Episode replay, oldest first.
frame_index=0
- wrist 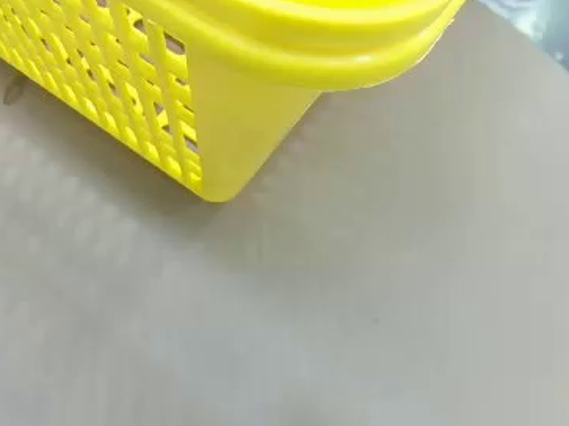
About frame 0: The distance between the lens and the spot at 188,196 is eleven inches.
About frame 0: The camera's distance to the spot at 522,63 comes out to thirteen inches.
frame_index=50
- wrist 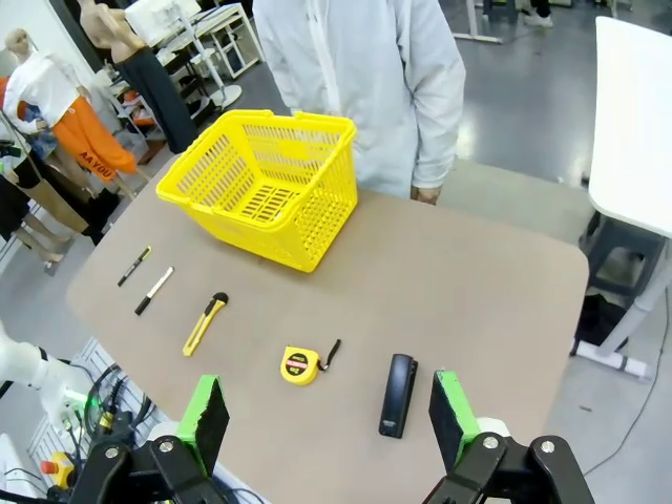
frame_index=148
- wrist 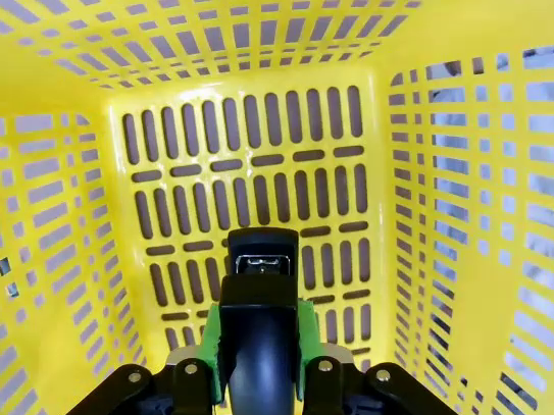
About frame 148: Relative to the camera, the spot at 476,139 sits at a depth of six inches.
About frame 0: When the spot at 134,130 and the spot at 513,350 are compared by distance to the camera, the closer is the spot at 134,130.
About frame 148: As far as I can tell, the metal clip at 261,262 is six inches from the camera.
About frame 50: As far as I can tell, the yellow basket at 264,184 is thirty-five inches from the camera.
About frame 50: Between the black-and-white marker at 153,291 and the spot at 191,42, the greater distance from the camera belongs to the spot at 191,42.
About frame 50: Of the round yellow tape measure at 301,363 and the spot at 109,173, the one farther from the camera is the spot at 109,173.
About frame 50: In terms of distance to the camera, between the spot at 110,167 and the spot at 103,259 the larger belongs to the spot at 110,167.
